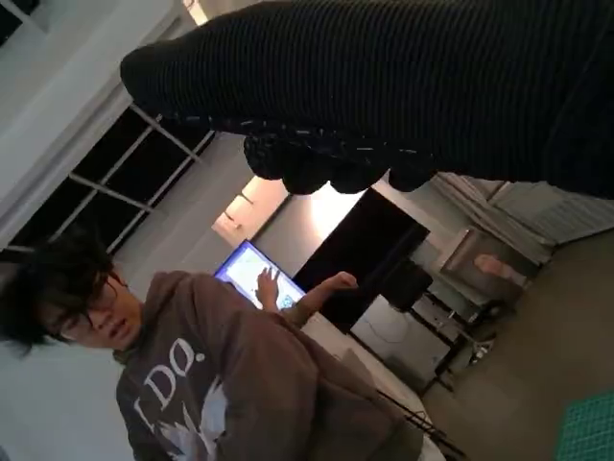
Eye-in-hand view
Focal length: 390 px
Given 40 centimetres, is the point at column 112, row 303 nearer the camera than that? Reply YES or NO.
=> NO
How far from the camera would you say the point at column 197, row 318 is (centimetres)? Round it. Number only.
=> 71
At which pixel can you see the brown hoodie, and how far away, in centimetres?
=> column 231, row 385, 60 centimetres
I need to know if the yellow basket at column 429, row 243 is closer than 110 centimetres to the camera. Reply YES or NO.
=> no yellow basket in this image
